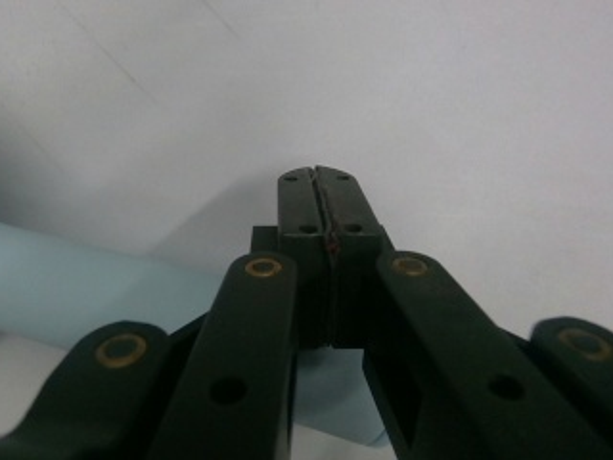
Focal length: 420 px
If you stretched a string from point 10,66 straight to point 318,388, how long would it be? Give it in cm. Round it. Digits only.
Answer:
12
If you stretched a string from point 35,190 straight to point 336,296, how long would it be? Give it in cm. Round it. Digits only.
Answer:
9
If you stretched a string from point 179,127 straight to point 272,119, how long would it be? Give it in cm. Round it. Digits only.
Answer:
3
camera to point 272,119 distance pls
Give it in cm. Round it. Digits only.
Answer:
12
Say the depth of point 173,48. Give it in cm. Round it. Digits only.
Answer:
12
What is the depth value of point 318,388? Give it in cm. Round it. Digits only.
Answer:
8
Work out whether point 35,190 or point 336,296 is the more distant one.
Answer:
point 35,190
